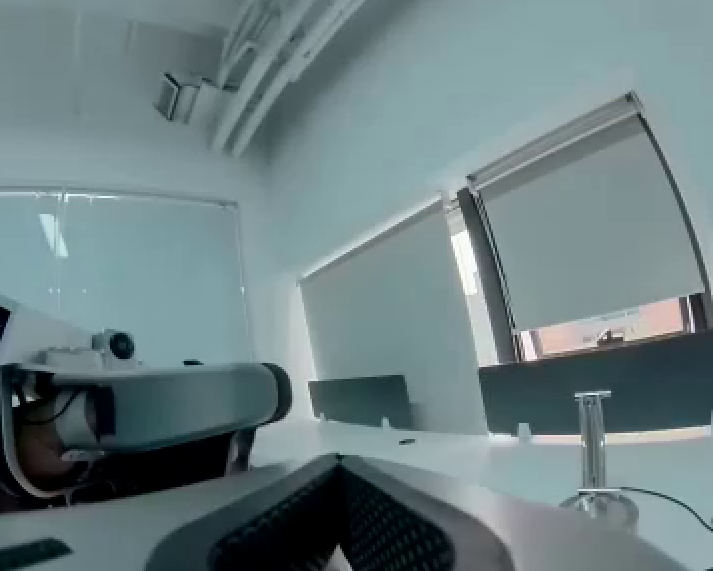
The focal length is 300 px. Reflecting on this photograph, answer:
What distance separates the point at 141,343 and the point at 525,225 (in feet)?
6.841

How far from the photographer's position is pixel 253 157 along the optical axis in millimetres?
2409

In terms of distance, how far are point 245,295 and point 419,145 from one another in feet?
4.886

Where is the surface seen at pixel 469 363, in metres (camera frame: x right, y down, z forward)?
(0.488, 0.330, 1.230)

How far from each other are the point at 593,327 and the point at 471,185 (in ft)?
2.799

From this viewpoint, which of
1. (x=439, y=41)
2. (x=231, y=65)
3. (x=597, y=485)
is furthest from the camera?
(x=231, y=65)

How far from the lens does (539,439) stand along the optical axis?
809 millimetres

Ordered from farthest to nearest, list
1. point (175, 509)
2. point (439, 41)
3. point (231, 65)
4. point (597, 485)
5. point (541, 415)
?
point (231, 65), point (439, 41), point (541, 415), point (597, 485), point (175, 509)

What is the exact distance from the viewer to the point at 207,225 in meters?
2.032

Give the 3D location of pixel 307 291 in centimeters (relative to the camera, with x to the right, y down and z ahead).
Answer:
(-36.5, 4.2, 223.5)

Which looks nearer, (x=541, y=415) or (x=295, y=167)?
(x=541, y=415)

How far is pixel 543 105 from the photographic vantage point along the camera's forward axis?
871 millimetres

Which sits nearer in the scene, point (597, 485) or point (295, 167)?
point (597, 485)

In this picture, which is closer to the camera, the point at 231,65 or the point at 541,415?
the point at 541,415

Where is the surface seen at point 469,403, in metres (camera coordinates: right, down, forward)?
(0.498, 0.510, 1.220)

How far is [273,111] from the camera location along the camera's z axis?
2434 millimetres

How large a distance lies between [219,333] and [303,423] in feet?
2.650

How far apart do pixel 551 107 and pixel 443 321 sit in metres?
0.947

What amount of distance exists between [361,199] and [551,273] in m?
0.970

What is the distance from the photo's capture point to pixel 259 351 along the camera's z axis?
6.570 feet

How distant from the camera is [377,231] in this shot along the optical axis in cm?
166.1

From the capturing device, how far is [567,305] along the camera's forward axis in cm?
99.7

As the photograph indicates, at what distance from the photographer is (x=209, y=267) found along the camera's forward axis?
77.34 inches
